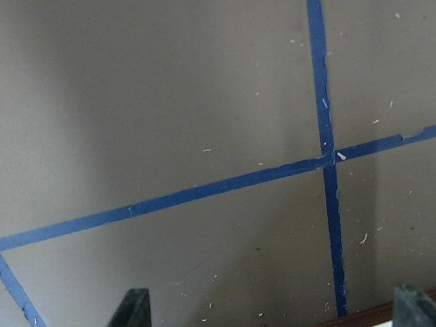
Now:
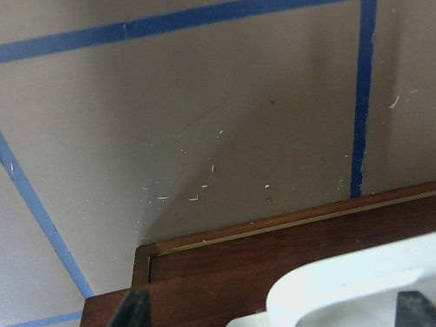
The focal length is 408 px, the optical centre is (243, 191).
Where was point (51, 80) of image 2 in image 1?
[69, 252]
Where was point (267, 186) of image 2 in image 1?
[260, 314]
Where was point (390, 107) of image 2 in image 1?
[361, 243]
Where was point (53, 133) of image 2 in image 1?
[71, 291]
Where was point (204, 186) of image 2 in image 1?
[204, 320]
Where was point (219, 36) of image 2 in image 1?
[208, 206]
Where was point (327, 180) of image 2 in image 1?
[314, 304]
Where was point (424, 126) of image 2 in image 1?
[394, 253]
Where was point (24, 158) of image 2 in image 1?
[46, 313]
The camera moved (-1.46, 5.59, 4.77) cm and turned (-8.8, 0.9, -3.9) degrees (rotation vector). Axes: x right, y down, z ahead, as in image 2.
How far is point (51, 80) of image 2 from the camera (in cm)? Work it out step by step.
Match in image 1: (69, 252)
Lens distortion: small
With the camera's turn undone = (69, 252) rotated by (8.8, -0.9, 3.9) degrees = (61, 177)
Disparity in y = 177 - 80 = 97 px
Pixels from centre = 177 - 191 = -14 px
Depth = (focal length * move down - pixels from centre * move ahead) / disparity = (408 * 5.59 - (-14) * 4.77) / 97 = (2280.72 - (-66.78)) / 97 = 2347.5 / 97 = 24.2 cm
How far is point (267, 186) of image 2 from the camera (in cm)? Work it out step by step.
Match in image 1: (260, 314)
Lens distortion: small
With the camera's turn undone = (260, 314) rotated by (8.8, -0.9, 3.9) degrees = (247, 249)
Disparity in y = 249 - 186 = 63 px
Pixels from centre = 249 - 191 = 58 px
Depth = (focal length * move down - pixels from centre * move ahead) / disparity = (408 * 5.59 - 58 * 4.77) / 63 = (2280.72 - 276.66) / 63 = 2004.06 / 63 = 31.8 cm
